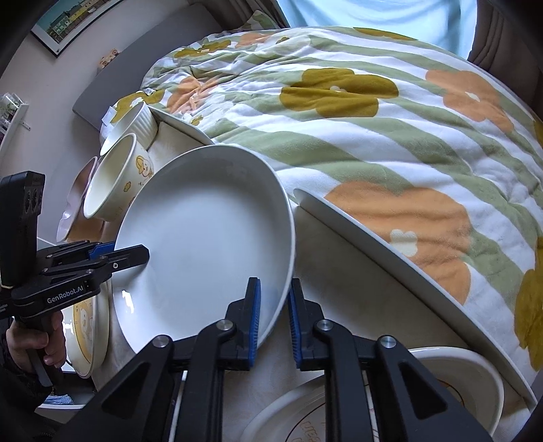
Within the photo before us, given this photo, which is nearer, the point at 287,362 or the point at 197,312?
the point at 287,362

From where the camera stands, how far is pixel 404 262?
0.080 m

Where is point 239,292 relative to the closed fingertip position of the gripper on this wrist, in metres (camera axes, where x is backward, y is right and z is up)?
(-0.007, -0.023, -0.005)

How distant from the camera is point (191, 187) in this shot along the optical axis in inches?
6.96

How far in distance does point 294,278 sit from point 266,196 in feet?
0.194

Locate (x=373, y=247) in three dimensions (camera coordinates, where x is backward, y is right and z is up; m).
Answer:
(-0.095, 0.051, -0.008)

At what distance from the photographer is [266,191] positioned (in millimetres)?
144

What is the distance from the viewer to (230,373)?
121 mm

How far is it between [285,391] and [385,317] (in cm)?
7.8

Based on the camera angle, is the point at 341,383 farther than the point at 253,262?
No

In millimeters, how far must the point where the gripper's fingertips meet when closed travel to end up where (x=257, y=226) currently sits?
44

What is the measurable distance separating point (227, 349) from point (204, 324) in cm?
7.9

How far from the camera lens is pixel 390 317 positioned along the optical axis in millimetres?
96

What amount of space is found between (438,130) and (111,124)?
1169 mm

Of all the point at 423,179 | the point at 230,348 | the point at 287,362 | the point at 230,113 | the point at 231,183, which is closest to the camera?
the point at 230,348

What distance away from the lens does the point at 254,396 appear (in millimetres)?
110

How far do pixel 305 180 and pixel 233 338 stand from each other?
31.5cm

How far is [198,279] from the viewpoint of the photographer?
151 mm

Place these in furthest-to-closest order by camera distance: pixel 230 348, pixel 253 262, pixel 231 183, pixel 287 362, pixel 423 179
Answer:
pixel 423 179, pixel 231 183, pixel 253 262, pixel 287 362, pixel 230 348

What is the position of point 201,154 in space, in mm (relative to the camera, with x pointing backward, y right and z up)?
(-168, -62, 68)

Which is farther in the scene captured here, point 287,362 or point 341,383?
point 287,362

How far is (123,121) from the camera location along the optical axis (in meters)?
0.268

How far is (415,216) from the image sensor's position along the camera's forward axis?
0.266 metres

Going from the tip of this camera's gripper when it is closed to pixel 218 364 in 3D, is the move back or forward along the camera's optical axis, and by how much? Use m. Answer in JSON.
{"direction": "back", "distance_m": 0.068}

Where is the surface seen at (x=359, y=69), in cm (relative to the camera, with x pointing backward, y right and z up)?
(-40.5, 23.9, 44.1)

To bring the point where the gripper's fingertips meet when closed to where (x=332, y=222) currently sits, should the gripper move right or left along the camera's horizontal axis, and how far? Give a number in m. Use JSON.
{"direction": "right", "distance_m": 0.033}

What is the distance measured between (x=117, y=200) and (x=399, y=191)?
38.6cm
